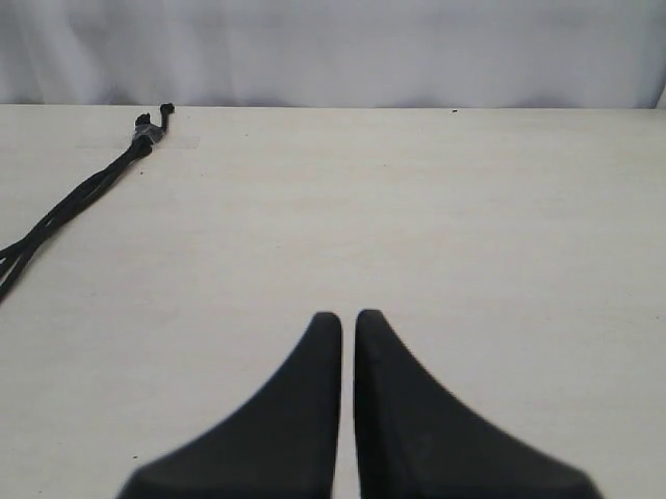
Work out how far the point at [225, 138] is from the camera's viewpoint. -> The distance between the lens and the point at [225, 138] is 0.624 m.
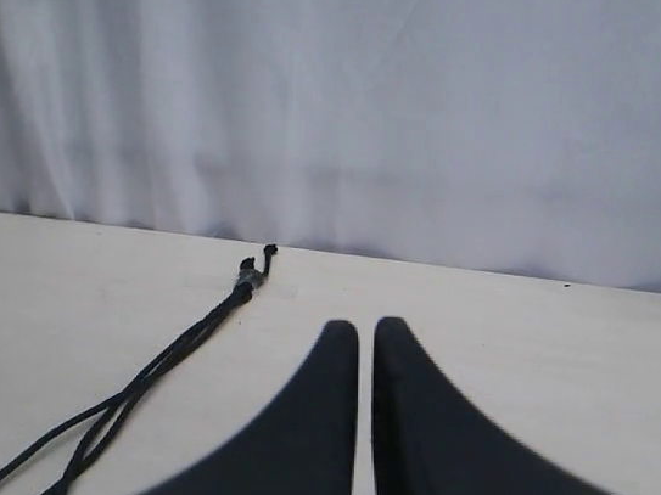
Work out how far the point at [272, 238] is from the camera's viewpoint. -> The distance between the lens and the point at [272, 238] is 0.833 m.
